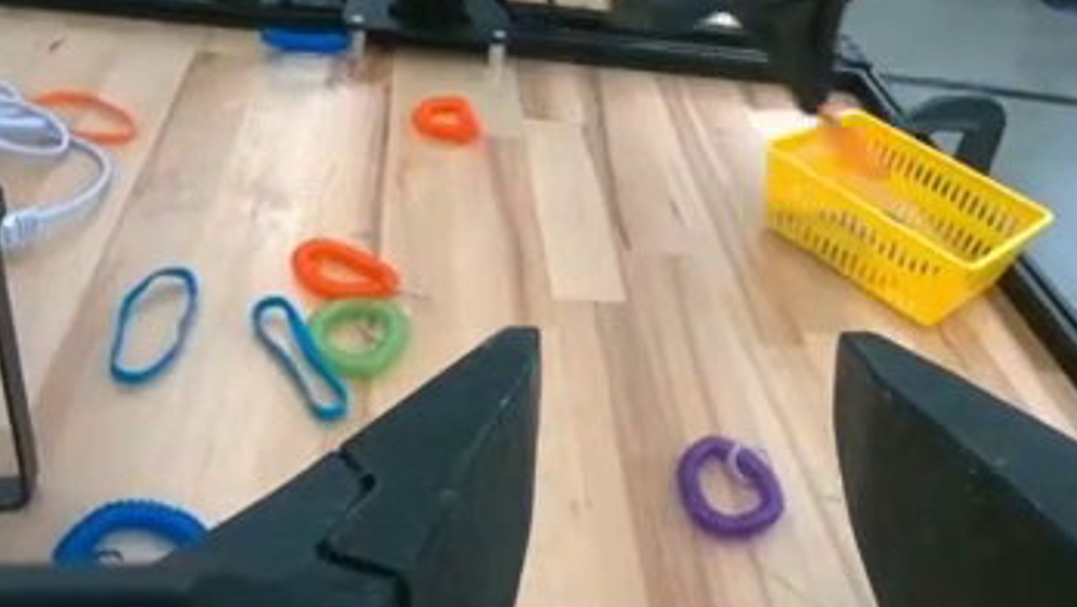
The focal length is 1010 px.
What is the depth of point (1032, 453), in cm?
7.5
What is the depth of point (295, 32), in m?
0.744
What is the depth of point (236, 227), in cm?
54.4
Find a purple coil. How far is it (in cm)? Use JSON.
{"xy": [738, 456], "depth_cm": 46.2}
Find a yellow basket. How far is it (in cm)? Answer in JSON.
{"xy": [849, 221], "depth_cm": 59.3}
